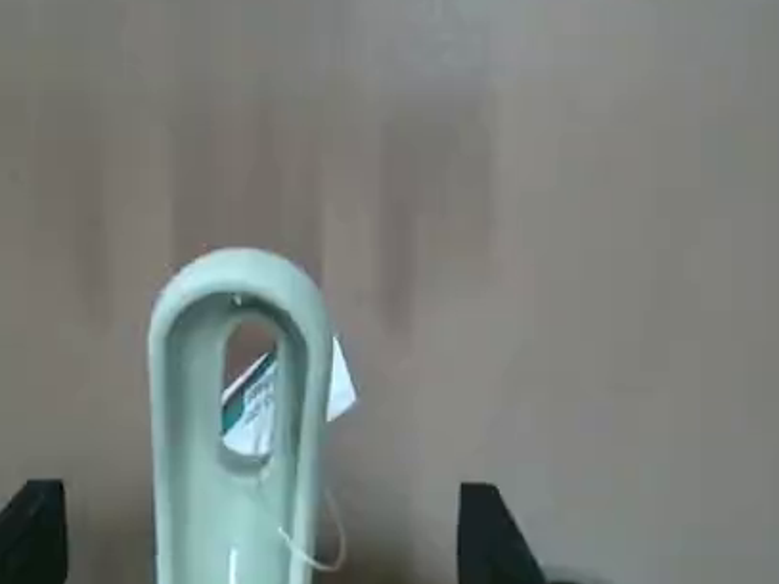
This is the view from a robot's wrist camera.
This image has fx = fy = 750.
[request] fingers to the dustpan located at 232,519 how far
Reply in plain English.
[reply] The gap from the gripper tips to the dustpan located at 232,519 is around 0.008 meters.
